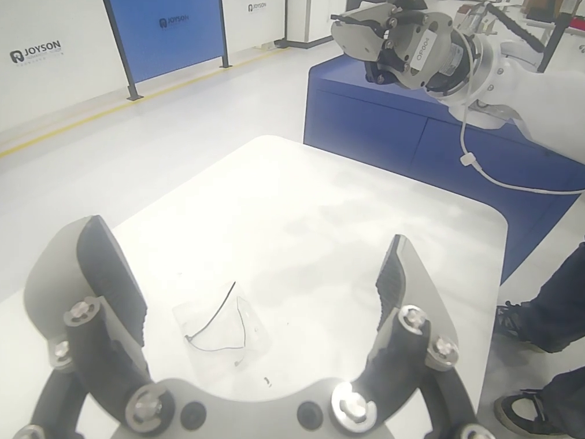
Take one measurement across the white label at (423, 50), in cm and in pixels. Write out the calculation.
Actual size ≈ 3.8 cm
Edge pixels: (415, 69), (432, 31)
Size in the image = √((432 − 415)² + (69 − 31)²) = 42 px
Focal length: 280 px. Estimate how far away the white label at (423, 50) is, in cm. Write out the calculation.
Distance from the camera = focal length × actual size / size in the image = 280 × 3.8 / 42 = 25.3 cm
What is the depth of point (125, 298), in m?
0.10
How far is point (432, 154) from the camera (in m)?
0.62
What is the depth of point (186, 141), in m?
2.21
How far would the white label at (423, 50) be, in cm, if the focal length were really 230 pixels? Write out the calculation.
Distance from the camera = focal length × actual size / size in the image = 230 × 3.8 / 42 = 20.8 cm
